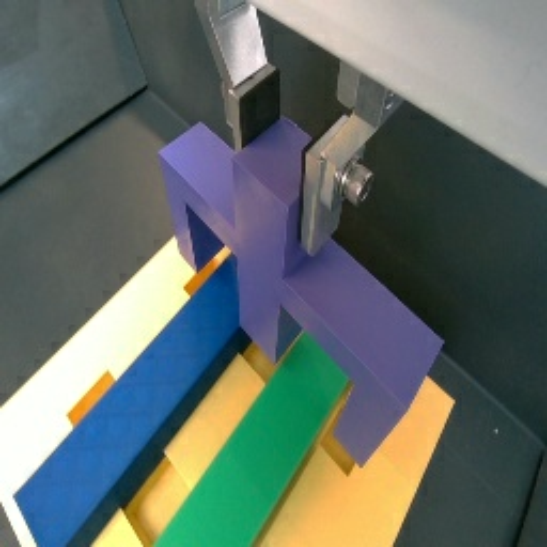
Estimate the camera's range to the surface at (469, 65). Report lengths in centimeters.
It's about 6.0 centimeters away.
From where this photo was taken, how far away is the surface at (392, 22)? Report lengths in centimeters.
It's 6.6 centimeters away.
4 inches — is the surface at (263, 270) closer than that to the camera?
no
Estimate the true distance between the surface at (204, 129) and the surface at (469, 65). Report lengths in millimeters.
I'd say 162 millimeters.
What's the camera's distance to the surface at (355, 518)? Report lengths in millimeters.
Its depth is about 199 millimeters.
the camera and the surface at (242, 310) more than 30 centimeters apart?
no
